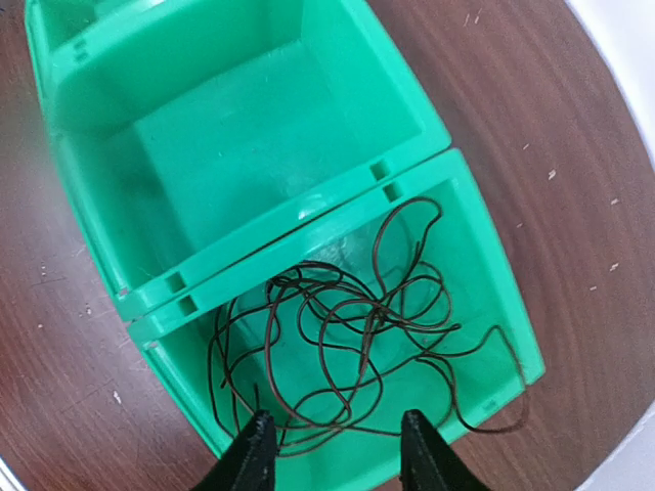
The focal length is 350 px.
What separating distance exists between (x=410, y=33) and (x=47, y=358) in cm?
35.2

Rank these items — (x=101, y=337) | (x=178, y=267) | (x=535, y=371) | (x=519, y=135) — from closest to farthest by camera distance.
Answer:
(x=178, y=267) → (x=535, y=371) → (x=101, y=337) → (x=519, y=135)

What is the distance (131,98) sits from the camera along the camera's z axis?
160mm

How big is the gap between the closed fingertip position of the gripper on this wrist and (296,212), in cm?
7.6

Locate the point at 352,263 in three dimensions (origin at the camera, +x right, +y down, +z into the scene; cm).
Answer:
(1.2, 1.2, 20.6)

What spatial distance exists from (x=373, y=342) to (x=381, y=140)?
0.12m

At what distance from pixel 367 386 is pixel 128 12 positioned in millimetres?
244

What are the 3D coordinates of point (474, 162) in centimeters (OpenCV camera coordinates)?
(9.7, -5.6, 22.1)

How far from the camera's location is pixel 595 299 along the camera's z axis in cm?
24.0

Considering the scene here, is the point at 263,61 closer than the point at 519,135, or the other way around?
the point at 263,61

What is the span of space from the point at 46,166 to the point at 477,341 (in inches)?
11.66

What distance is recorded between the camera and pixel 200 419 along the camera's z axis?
160 millimetres

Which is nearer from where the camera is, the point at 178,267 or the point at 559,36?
the point at 178,267

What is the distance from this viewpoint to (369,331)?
0.20 metres

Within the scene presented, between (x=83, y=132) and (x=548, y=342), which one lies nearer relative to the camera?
(x=83, y=132)

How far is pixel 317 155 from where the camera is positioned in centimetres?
20.2

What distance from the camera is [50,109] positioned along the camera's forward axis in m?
0.13

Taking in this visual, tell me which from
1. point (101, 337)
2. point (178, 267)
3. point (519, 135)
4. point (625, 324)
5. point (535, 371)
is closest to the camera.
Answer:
point (178, 267)

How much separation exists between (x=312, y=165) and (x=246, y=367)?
0.13m

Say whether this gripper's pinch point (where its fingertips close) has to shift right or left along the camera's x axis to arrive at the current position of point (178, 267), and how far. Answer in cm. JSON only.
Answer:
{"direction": "left", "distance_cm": 5.9}

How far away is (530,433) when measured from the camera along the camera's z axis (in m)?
0.23

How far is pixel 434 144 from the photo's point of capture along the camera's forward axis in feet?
0.44

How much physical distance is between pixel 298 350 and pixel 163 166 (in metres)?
0.14

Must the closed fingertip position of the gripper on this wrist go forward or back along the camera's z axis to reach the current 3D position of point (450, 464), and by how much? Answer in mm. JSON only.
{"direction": "back", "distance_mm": 30}

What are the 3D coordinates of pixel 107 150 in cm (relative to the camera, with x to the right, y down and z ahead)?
(-14.0, -5.7, 18.0)

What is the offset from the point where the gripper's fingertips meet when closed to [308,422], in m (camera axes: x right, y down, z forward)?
(-0.015, 0.049, 0.090)

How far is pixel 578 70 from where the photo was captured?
0.778 ft
